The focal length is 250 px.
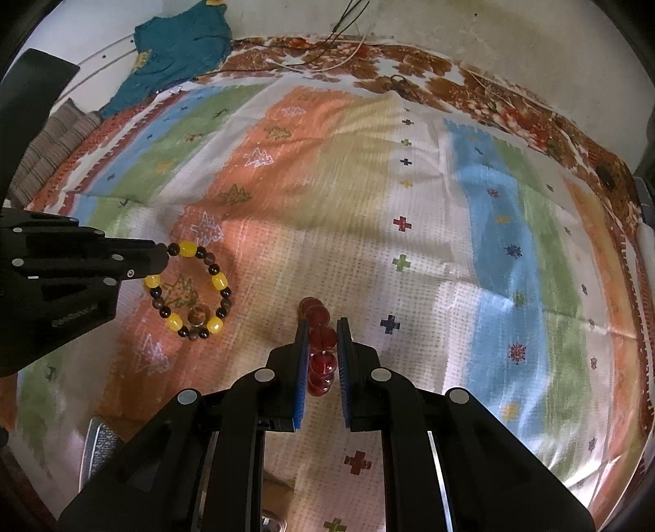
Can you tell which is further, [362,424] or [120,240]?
[120,240]

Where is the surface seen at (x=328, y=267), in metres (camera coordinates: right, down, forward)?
(0.001, -0.001, 0.224)

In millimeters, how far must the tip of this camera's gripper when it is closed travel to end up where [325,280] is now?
94

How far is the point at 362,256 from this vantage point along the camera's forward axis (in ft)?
0.74

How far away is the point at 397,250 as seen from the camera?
225 millimetres

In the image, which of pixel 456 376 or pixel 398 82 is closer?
pixel 456 376

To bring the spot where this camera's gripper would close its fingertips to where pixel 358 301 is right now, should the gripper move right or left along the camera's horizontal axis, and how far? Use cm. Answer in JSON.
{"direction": "right", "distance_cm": 2.6}

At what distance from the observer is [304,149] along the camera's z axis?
313mm

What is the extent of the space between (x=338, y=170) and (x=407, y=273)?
0.507ft

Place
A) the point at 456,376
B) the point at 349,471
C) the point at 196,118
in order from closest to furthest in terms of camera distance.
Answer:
the point at 349,471, the point at 456,376, the point at 196,118

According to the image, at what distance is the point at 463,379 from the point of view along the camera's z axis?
175 mm

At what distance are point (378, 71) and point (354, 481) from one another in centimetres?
76.6

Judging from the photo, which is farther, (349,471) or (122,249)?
(349,471)

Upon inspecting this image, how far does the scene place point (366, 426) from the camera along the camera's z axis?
6.6 cm

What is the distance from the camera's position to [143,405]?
15.0 centimetres

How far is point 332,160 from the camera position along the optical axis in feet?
0.99

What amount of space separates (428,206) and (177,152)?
365 millimetres

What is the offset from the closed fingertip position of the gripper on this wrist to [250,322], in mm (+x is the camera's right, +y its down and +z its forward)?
(-65, 9, 71)

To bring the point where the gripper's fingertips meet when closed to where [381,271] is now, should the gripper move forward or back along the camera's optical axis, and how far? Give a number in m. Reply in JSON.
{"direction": "forward", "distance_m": 0.091}

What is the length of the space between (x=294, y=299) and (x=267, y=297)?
0.081ft

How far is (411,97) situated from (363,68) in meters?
0.17

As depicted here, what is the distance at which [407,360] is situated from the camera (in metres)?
0.18

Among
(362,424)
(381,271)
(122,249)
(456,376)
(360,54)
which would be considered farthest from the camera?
(360,54)

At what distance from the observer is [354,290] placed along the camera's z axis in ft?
0.71

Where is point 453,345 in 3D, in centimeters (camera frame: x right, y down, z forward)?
(10.7, 6.6, 18.8)

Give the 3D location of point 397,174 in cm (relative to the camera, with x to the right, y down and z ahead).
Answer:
(8.8, -11.6, 29.2)

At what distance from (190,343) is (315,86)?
0.52m
